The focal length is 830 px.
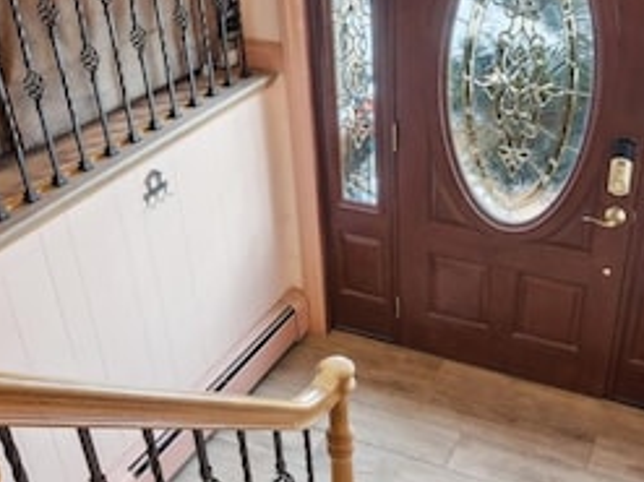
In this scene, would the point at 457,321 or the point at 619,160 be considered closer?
the point at 619,160

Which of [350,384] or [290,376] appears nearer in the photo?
[350,384]

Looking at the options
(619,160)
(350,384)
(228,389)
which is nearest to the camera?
(350,384)

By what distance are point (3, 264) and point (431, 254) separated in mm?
1715

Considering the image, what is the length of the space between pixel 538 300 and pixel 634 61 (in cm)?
102

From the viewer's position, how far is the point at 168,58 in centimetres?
297

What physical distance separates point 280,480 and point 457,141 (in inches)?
66.0

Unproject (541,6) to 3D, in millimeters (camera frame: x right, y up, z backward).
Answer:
(743, 785, -2780)

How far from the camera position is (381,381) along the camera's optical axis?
3.51m

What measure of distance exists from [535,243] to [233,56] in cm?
140

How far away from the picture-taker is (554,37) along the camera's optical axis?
9.17 feet

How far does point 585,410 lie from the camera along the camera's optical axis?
10.7ft

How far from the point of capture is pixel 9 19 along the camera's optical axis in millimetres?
2423

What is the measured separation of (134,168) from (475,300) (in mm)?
1486

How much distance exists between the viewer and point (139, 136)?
2819 millimetres

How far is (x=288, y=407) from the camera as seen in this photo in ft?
5.61

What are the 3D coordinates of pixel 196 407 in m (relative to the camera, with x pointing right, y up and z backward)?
(-0.21, -0.28, -1.40)

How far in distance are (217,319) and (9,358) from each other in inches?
42.3

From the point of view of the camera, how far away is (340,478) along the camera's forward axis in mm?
2113

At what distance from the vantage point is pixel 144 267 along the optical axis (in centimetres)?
284

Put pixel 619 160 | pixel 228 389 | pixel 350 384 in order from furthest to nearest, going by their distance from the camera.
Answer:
1. pixel 228 389
2. pixel 619 160
3. pixel 350 384

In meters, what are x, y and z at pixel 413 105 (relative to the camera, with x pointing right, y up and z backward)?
(0.35, 0.51, -3.14)

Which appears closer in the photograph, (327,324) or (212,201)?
(212,201)
